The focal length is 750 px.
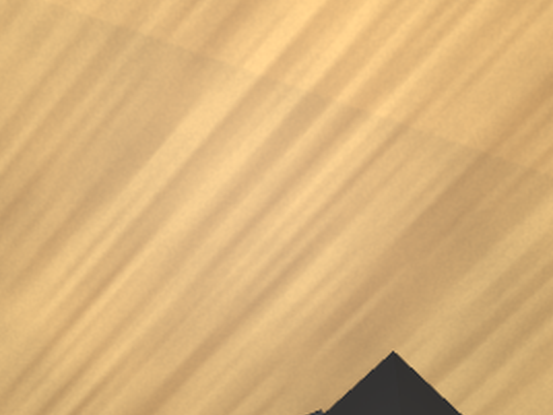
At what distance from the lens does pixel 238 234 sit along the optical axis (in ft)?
0.51

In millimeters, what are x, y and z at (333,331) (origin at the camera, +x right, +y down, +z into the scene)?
(12, 26, 159)

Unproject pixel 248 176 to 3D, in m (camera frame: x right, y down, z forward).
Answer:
(-0.005, -0.006, 0.154)

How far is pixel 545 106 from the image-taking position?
14.5 centimetres

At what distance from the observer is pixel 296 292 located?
15.8 cm

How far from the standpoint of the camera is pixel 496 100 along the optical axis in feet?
0.48

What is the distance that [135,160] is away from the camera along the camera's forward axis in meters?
0.15

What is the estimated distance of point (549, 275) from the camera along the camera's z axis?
5.97 inches

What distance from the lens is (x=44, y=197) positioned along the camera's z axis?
0.16 meters

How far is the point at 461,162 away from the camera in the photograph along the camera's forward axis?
0.487ft

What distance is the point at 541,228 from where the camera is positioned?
150 mm
